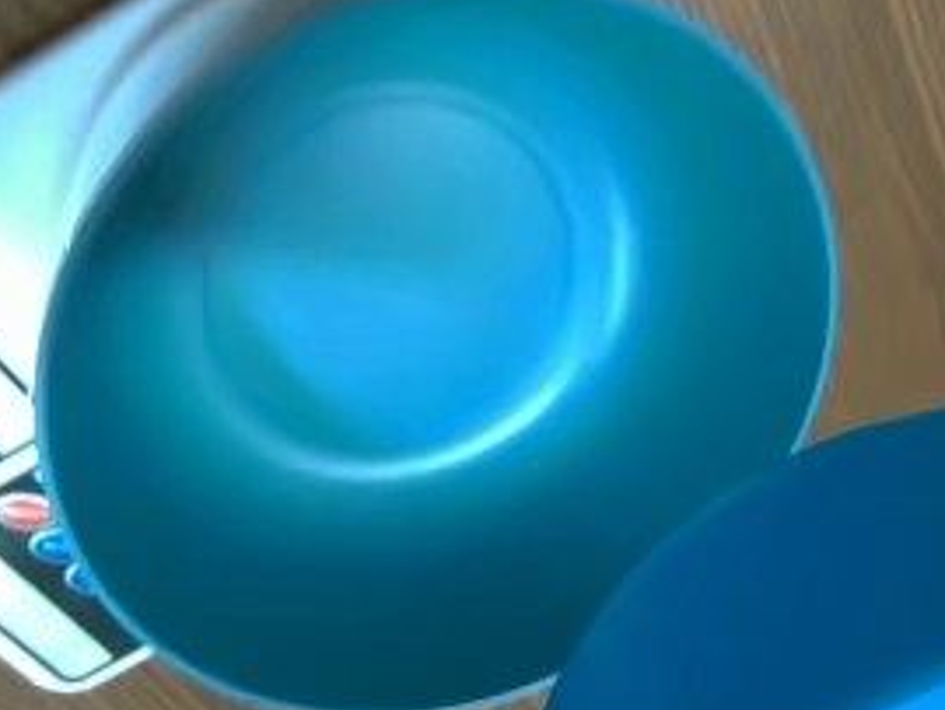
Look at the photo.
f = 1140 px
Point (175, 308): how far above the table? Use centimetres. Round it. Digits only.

4

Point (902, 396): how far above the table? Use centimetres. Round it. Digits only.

0

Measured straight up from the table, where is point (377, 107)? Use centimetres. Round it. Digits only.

4

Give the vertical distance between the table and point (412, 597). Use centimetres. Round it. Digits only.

7

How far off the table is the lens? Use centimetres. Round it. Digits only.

29

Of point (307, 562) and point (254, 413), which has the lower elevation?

point (254, 413)

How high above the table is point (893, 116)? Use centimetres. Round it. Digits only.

0

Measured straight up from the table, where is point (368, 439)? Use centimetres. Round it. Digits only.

4

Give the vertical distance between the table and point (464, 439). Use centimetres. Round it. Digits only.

4

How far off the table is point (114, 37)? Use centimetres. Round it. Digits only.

2

